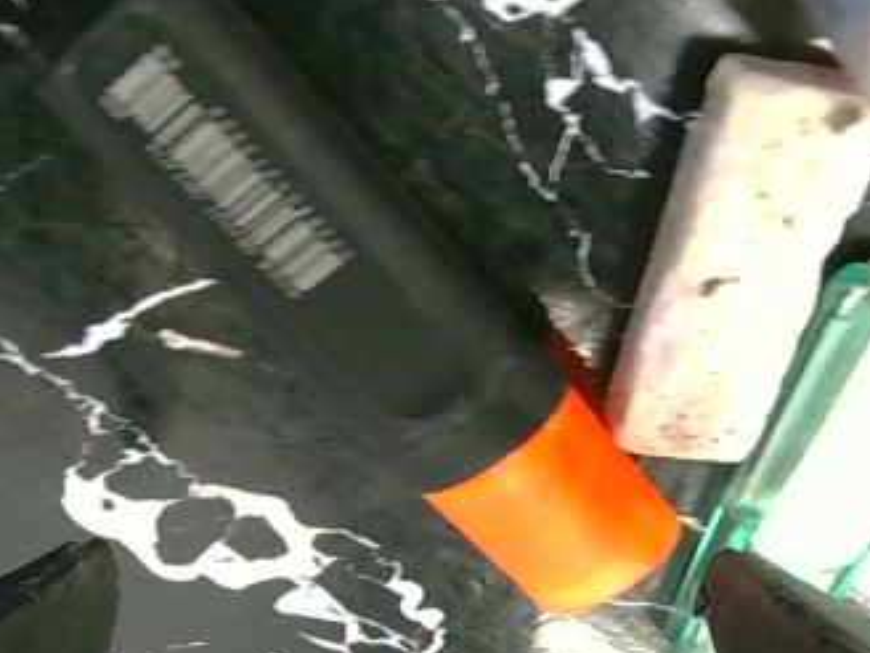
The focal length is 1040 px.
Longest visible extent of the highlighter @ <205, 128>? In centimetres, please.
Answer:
10.5
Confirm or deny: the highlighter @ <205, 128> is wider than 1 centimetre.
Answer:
yes
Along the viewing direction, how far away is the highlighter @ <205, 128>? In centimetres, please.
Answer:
12.1
